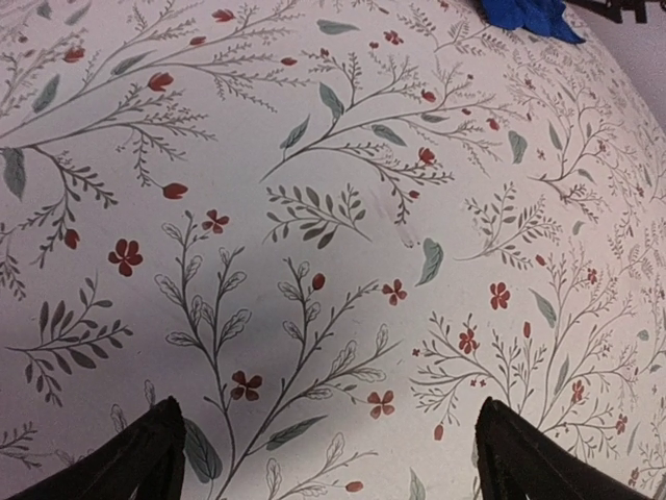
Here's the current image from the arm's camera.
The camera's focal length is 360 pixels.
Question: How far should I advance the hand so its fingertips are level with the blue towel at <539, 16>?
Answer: Estimated 0.309m.

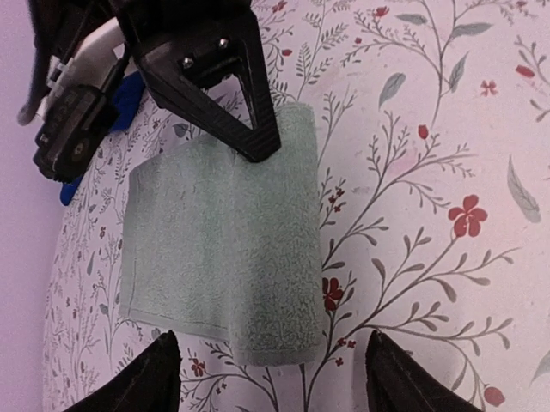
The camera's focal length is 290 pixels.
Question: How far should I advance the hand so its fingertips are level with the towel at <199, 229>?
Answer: Estimated 0.096m.

